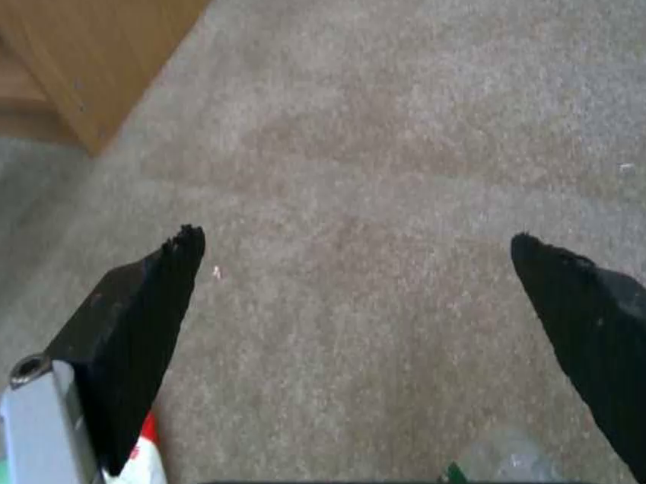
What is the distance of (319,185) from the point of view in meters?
0.36

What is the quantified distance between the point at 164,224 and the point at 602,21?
0.47 m

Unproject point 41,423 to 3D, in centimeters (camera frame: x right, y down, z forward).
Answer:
(-4.6, 2.2, 6.0)

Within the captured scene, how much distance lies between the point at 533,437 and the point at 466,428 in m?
0.04

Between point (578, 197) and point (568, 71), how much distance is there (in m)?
0.12

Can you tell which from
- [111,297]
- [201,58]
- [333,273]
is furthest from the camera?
[201,58]

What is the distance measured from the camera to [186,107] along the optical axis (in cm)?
49.2

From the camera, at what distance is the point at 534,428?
213mm

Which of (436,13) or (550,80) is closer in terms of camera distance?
(550,80)

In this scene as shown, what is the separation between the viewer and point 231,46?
0.54 meters

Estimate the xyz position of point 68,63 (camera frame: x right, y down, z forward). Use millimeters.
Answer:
(-315, -166, 456)

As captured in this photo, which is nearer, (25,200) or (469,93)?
(469,93)

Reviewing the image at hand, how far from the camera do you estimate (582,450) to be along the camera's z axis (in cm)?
20.2

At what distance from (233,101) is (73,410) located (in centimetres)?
43.5

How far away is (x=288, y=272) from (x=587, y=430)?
0.715ft

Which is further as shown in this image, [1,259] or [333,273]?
[1,259]

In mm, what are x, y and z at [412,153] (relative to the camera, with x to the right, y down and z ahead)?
(83, -62, 343)

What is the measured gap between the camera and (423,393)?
240 mm

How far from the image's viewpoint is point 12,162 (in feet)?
1.80

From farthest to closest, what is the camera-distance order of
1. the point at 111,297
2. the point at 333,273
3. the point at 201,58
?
1. the point at 201,58
2. the point at 333,273
3. the point at 111,297

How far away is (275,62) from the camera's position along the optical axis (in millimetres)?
486

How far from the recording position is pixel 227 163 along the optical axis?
41.0 centimetres

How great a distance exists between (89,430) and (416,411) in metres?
0.20
